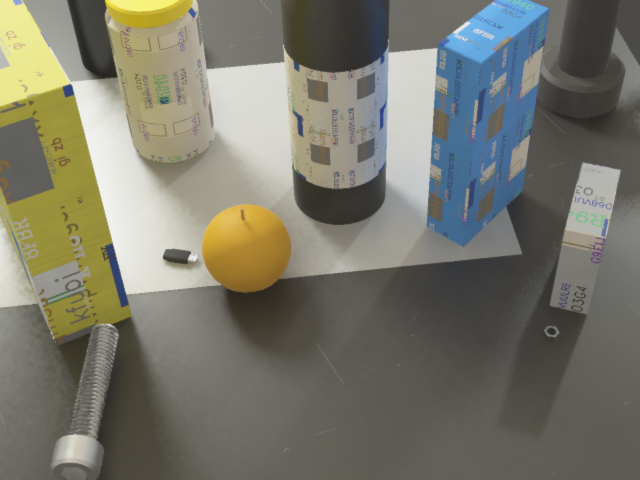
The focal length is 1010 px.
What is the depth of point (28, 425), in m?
0.69
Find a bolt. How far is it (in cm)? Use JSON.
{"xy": [87, 411], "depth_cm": 66.3}
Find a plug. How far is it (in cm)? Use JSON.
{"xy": [179, 256], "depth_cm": 78.4}
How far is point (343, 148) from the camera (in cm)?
75.3
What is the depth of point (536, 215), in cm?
81.1
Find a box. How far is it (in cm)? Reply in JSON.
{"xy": [584, 237], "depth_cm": 68.6}
